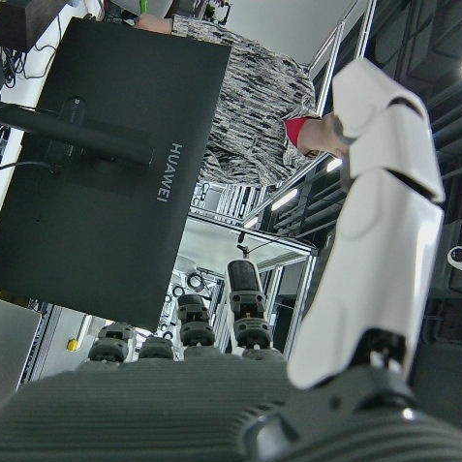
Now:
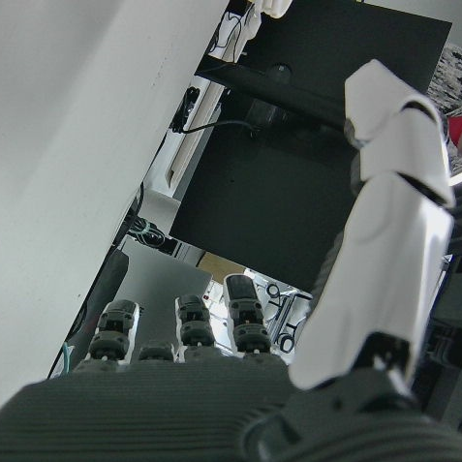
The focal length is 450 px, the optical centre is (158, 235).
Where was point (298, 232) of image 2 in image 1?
[104, 263]
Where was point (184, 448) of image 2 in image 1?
on the gripper
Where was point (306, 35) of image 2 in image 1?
[97, 67]
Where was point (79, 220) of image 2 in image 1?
out of view
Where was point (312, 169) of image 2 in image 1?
[112, 199]
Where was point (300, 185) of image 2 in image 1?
[102, 216]
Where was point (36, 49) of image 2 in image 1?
out of view
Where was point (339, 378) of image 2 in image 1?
on the gripper
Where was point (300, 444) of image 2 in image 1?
on the gripper
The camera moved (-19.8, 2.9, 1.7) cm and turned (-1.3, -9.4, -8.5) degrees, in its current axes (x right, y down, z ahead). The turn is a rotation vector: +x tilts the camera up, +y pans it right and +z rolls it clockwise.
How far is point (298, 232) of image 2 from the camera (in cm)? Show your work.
Match in image 1: (104, 263)
Lens distortion: small
With the camera's turn undone = (104, 263) rotated by (1.3, 9.4, 8.5) degrees = (175, 250)
Parallax in x = 175 − 298 = -123 px
Pixels from centre = 175 − 158 = 17 px
Depth = (focal length × move right − pixels from centre × move ahead) / parallax = (450 × (-19.8) − 17 × 1.7) / (-123) = (-8910 − 28.9) / (-123) = -8938.9 / (-123) = 72.7 cm
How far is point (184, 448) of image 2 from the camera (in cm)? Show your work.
Match in image 1: it moves with the camera, so can't triangulate
Depth ≈ 8.6 cm
